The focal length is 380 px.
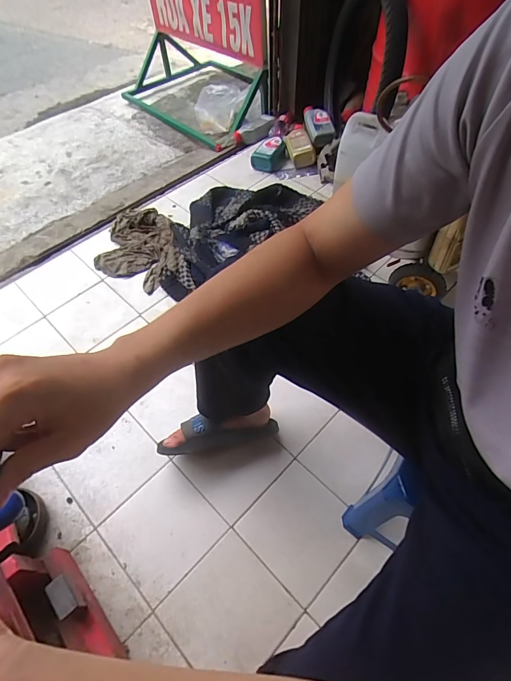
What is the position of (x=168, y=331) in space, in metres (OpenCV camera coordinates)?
(-0.070, -0.008, 0.307)

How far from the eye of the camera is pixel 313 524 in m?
0.779

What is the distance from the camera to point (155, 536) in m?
0.771

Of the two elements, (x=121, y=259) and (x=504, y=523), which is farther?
(x=121, y=259)

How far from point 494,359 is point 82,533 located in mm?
808

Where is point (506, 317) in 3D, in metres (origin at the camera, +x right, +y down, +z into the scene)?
(0.178, -0.016, 0.273)

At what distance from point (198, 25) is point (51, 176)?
2.728 ft

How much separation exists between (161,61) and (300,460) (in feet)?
7.398

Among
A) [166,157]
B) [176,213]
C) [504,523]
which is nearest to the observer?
[504,523]

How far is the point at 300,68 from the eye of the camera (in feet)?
4.494

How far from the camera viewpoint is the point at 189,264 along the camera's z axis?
1.126 metres

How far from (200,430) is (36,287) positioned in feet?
2.316

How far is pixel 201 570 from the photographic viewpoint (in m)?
0.739

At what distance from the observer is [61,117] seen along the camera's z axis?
1824 mm

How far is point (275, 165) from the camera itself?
1383 millimetres

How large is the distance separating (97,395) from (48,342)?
0.889 meters

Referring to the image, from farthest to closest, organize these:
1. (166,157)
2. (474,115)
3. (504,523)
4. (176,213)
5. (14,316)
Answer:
(166,157)
(176,213)
(14,316)
(504,523)
(474,115)

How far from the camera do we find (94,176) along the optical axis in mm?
1510

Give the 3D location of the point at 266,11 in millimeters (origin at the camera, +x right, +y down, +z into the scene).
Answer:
(35, -1069, 1248)

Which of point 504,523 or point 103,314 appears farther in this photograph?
point 103,314

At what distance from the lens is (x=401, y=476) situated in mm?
597

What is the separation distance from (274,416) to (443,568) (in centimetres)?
54.7

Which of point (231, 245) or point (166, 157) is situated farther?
point (166, 157)
